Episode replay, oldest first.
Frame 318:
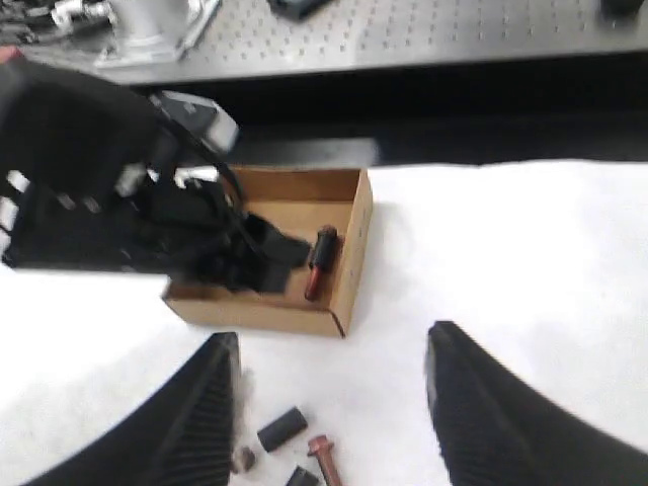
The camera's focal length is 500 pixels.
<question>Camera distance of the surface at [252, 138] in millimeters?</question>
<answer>around 551 millimetres</answer>
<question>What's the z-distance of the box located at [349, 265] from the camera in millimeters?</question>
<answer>around 386 millimetres</answer>
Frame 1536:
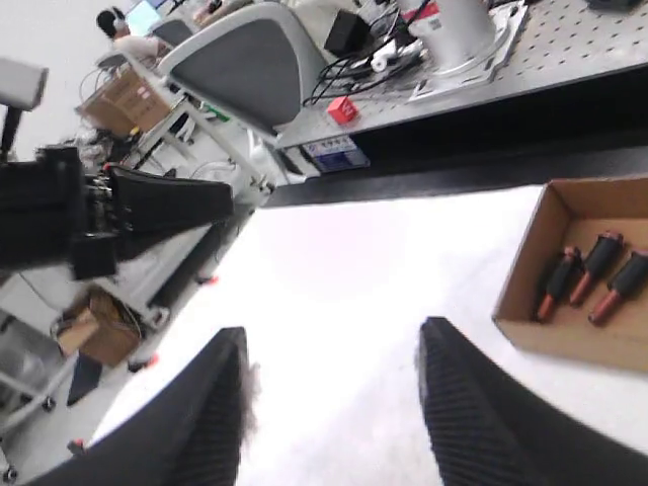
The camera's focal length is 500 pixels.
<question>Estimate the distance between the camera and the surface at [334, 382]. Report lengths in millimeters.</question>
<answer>around 505 millimetres</answer>
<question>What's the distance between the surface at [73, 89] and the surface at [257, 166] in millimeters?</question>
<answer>around 1728 millimetres</answer>
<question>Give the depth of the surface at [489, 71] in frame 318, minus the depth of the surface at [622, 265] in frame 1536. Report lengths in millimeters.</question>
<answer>66 millimetres</answer>
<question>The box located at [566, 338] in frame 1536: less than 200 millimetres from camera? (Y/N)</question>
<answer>N</answer>
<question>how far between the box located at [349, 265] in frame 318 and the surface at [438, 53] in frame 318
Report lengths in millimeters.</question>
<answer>around 226 millimetres</answer>
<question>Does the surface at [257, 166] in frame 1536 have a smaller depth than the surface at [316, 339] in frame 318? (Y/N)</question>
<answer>N</answer>
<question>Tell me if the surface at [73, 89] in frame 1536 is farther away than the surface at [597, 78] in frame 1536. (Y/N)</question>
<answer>Y</answer>
